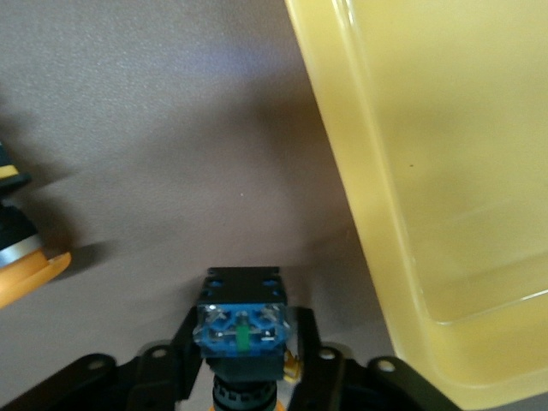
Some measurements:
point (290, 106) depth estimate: 13 centimetres
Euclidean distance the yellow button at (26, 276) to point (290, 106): 12 centimetres
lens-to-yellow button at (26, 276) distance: 12 centimetres
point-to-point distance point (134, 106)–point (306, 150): 7 centimetres
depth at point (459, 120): 13 centimetres
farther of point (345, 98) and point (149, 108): Point (149, 108)
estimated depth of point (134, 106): 13 centimetres
